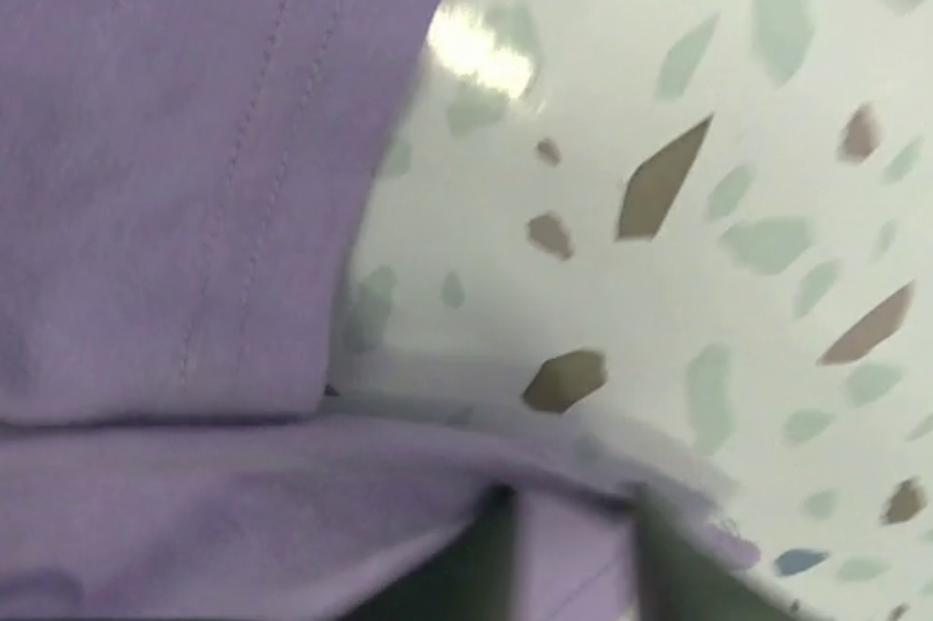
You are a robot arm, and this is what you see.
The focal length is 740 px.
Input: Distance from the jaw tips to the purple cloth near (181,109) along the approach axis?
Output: 0.8 in
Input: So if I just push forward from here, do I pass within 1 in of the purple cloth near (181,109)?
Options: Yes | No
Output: No
